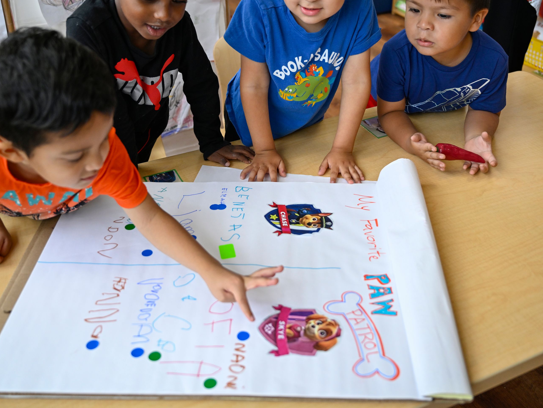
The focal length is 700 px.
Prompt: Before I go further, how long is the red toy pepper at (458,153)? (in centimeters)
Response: 8.9 centimetres

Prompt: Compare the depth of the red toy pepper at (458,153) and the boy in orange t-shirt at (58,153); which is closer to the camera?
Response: the boy in orange t-shirt

